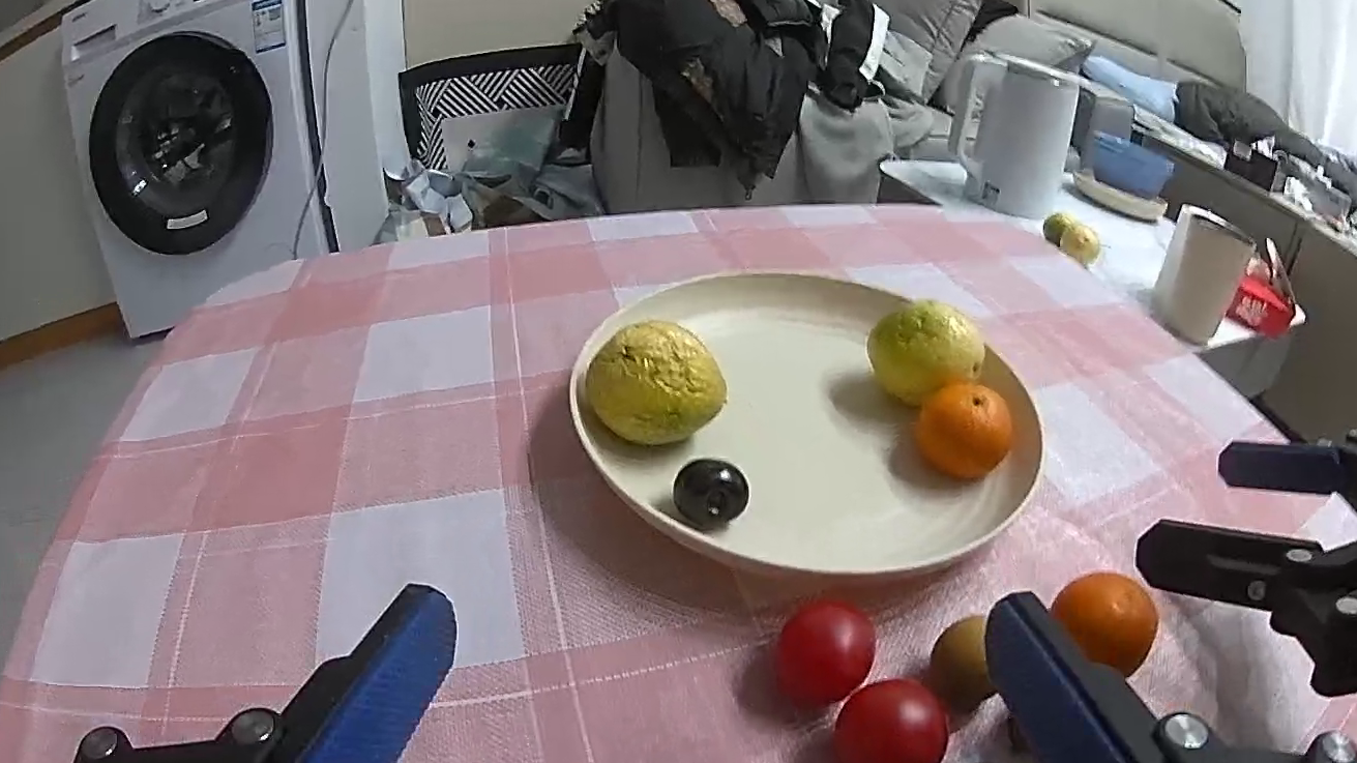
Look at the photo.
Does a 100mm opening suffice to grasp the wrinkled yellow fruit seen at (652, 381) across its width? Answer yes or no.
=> yes
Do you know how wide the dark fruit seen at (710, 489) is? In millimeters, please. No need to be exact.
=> 30mm
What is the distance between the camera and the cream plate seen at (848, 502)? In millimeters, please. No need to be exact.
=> 282mm
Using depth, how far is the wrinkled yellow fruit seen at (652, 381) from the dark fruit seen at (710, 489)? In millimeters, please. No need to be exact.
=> 54mm
